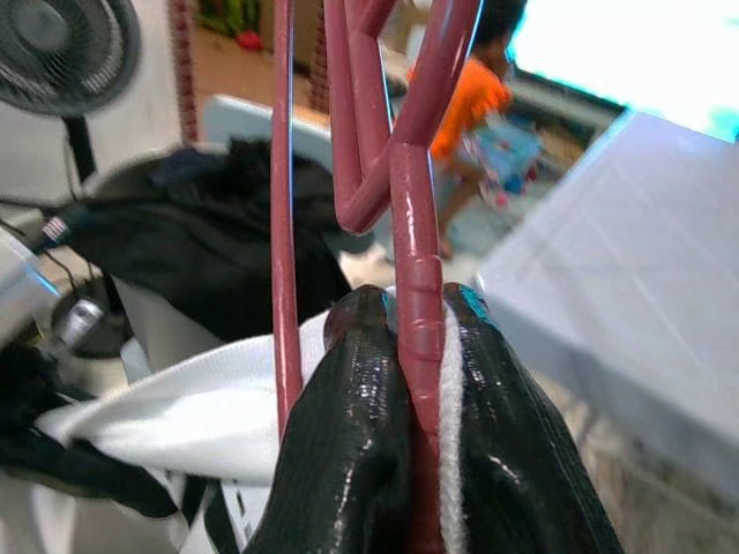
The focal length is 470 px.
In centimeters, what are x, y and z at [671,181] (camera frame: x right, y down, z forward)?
(39.4, -11.8, 60.6)

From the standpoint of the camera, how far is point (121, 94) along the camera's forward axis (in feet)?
2.702

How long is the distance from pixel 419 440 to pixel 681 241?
0.523 meters

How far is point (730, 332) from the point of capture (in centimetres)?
37.5

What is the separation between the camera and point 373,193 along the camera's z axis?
0.297 feet

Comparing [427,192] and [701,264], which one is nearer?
[427,192]

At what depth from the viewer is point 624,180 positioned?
570mm

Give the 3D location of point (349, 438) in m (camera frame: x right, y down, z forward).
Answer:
(-0.003, 0.020, 0.056)

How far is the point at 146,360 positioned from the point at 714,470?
793 mm

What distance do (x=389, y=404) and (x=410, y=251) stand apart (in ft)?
0.086

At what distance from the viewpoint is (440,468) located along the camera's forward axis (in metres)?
0.061

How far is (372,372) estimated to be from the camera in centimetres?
6.4

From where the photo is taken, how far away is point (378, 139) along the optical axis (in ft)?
0.321

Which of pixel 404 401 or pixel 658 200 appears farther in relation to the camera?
pixel 658 200

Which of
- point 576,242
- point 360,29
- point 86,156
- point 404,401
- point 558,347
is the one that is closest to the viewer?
point 404,401

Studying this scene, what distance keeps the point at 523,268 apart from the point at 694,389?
0.464ft

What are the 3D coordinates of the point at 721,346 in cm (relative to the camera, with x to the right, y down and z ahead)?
(27.1, 5.8, 35.9)

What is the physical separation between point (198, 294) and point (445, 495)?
51.0 cm

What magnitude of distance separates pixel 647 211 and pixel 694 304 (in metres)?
0.158

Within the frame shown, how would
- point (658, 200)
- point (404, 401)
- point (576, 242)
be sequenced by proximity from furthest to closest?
point (658, 200) > point (576, 242) > point (404, 401)

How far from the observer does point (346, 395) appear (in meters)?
0.061

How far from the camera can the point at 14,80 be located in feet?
2.354

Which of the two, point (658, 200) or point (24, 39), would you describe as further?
point (24, 39)
